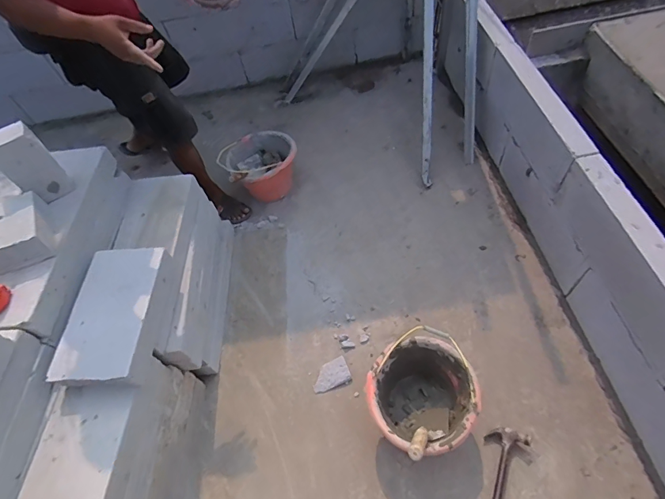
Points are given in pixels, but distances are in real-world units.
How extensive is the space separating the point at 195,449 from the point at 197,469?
5.6 centimetres

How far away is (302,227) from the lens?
1.694 meters

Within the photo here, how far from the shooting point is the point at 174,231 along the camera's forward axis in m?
1.198

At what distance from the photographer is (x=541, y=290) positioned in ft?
4.557

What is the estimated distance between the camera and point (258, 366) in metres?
1.341

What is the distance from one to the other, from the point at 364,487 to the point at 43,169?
1.256m

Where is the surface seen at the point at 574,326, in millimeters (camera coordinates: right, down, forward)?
(793, 252, 1297)

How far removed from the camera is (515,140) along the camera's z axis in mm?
1516

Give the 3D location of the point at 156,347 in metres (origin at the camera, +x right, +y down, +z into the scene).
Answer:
(-0.463, 0.258, 1.045)

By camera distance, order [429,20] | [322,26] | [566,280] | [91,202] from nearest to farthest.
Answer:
[91,202], [566,280], [429,20], [322,26]

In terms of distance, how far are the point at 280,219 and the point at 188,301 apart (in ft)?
2.075

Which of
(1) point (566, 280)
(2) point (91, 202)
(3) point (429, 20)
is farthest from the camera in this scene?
(3) point (429, 20)

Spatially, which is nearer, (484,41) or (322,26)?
(484,41)

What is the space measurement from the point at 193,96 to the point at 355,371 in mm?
1812

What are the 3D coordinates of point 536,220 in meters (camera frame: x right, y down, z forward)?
(0.743, -0.105, 1.442)

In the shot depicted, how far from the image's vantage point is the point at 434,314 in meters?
1.374

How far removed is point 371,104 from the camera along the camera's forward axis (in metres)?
1.982

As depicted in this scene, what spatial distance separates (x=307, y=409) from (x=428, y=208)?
923mm

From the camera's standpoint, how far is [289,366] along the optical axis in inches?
52.37

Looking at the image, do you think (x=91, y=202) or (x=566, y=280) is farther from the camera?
(x=566, y=280)

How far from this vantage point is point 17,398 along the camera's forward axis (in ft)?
2.917

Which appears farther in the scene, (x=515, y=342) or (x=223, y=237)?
(x=223, y=237)

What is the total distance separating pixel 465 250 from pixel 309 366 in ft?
2.392
